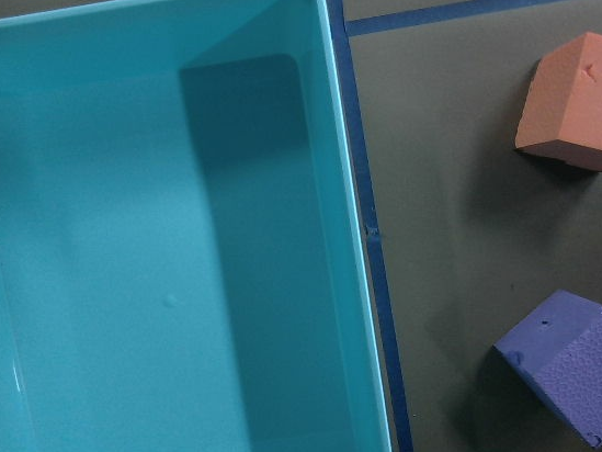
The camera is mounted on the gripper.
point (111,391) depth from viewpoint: 13.7 inches
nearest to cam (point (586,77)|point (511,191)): point (586,77)
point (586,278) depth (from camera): 13.9 inches
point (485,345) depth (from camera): 13.9 inches
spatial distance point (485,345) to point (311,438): 5.4 inches
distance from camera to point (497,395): 14.1 inches
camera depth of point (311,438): 14.0 inches
